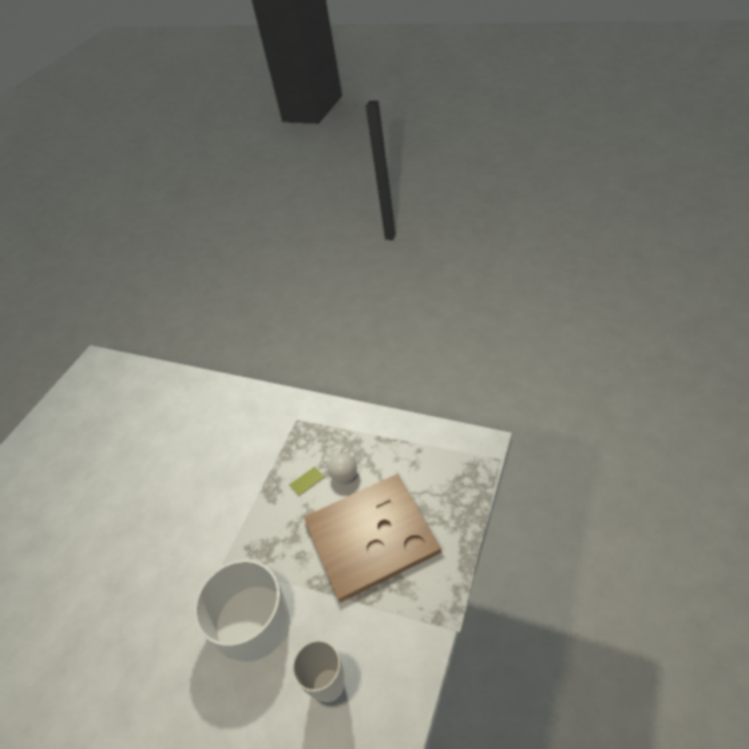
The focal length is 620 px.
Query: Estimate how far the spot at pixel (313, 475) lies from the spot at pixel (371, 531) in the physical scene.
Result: about 17.8 cm
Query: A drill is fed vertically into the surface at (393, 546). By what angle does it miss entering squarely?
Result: about 0 degrees
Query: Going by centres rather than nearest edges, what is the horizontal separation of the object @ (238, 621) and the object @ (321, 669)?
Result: about 16.7 cm
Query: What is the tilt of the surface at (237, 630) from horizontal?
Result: about 0 degrees
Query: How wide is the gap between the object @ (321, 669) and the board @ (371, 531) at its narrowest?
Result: about 9.9 cm
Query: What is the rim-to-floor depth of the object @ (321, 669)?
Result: about 9.4 cm
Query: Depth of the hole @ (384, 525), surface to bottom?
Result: about 1.1 cm
